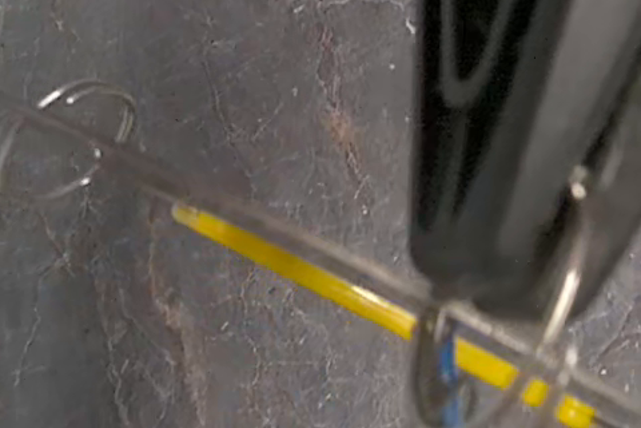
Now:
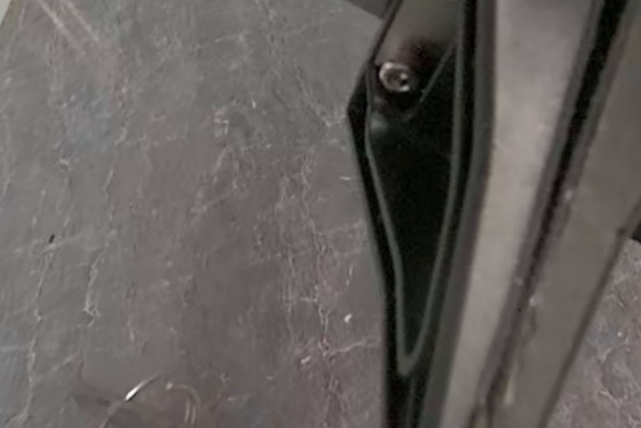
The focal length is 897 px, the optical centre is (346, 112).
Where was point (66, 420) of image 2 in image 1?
[42, 50]
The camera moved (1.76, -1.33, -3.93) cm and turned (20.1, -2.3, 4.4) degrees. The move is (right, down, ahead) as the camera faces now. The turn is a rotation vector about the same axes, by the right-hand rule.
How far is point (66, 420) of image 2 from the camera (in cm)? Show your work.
In image 1: (42, 50)
Lens distortion: small, but non-square pixels can throw off triangulation
Estimated depth ≈ 50.9 cm
